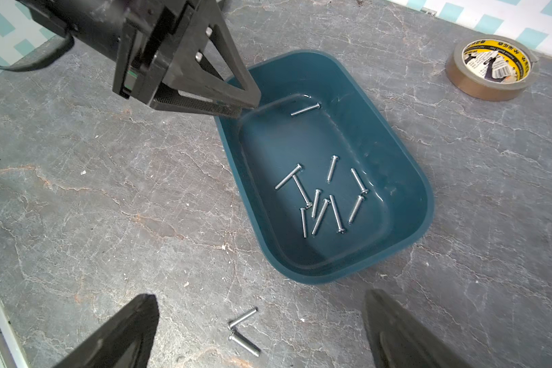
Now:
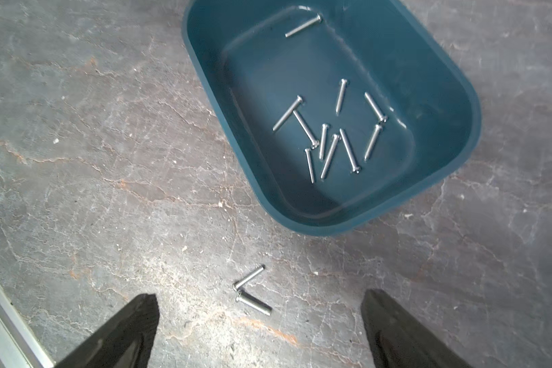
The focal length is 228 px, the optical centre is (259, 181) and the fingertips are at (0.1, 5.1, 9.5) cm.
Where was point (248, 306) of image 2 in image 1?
[239, 345]
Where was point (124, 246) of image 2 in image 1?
[131, 276]
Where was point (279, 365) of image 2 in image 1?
out of view
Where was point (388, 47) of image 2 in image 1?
[369, 138]
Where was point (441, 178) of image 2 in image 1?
[409, 245]
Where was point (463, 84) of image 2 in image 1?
[419, 172]
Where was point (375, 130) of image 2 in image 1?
[358, 200]
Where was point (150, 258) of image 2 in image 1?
[153, 290]
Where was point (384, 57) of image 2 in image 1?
[367, 142]
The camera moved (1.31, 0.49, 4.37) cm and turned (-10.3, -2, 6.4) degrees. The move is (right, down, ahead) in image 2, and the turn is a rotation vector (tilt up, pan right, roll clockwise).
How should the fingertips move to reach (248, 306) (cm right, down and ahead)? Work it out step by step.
Same point in image 1: (239, 345)
Lens distortion: small, but non-square pixels can throw off triangulation
Depth ~ 21.1 cm
Right of the camera ~ -1.1 cm
Down from the camera ~ 10.8 cm
Offset = (right, down, depth) - fingertips = (-1.1, 10.8, 21.1) - (0.1, 5.1, 9.5) = (-1.2, 5.7, 11.6) cm
Between the fingers? no
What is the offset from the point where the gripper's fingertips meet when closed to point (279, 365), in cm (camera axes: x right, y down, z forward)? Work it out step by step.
Same point in image 1: out of view, so can't triangulate
Depth ~ 19.6 cm
Right of the camera ~ 1.7 cm
Down from the camera ~ 14.8 cm
Offset = (right, down, depth) - fingertips = (1.7, 14.8, 19.6) - (0.1, 5.1, 9.5) = (1.6, 9.7, 10.1) cm
Between the fingers? no
